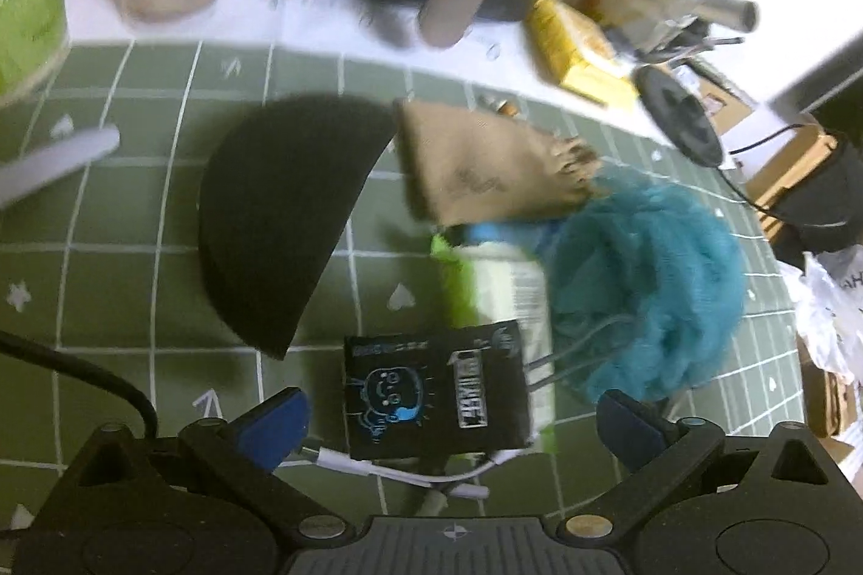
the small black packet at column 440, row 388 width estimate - 5 centimeters
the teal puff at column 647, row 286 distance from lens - 19 centimeters
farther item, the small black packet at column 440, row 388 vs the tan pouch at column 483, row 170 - the tan pouch
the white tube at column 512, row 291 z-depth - 21 centimeters
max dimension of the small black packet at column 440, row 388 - 7 centimeters
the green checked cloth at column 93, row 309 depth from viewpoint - 15 centimeters
